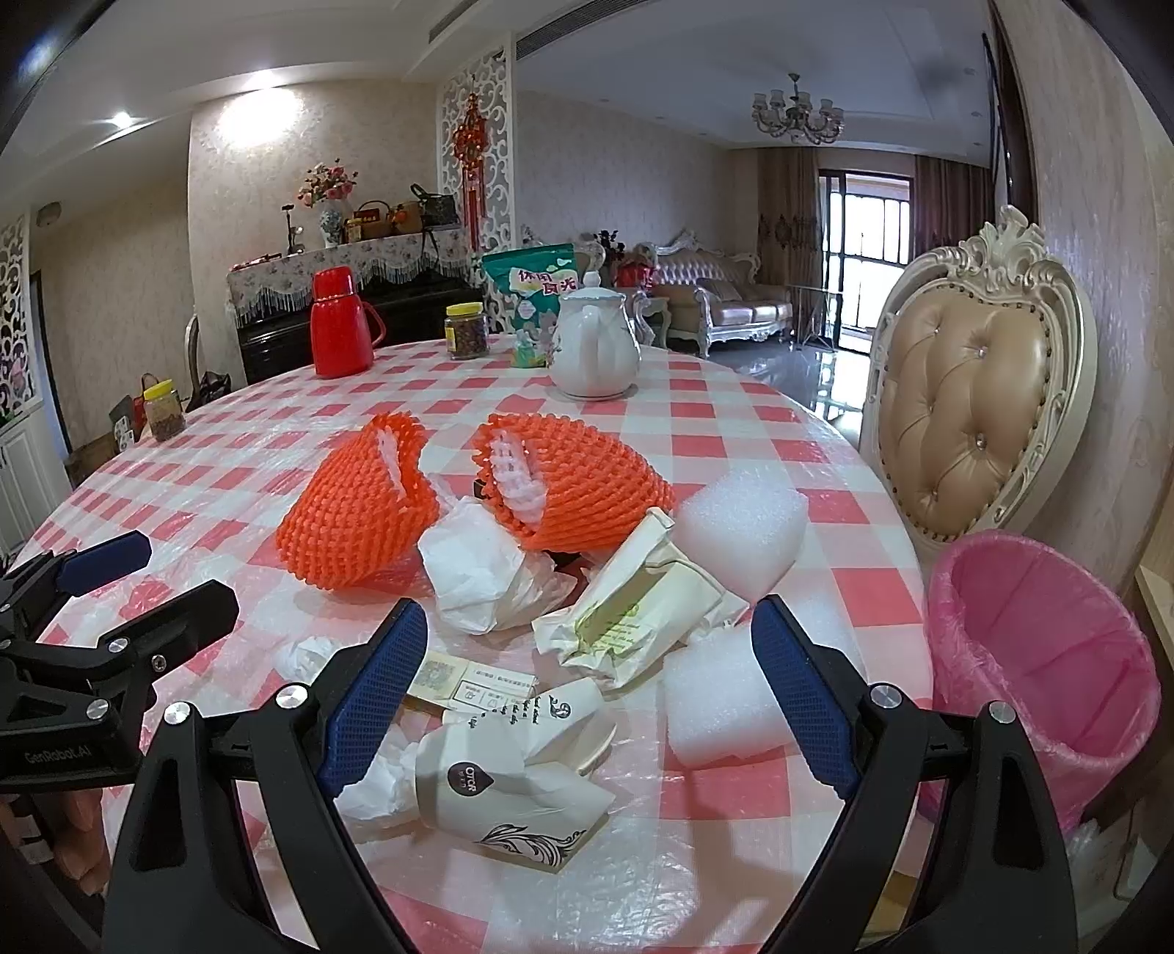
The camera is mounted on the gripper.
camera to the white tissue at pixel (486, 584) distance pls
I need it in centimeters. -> 20.9 cm.
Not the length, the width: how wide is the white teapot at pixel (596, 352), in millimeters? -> 108 mm.
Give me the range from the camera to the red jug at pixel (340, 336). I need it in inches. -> 31.5 in.
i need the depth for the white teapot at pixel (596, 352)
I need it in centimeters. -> 54.7 cm.
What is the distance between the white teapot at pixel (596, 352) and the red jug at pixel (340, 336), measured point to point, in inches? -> 23.7 in.
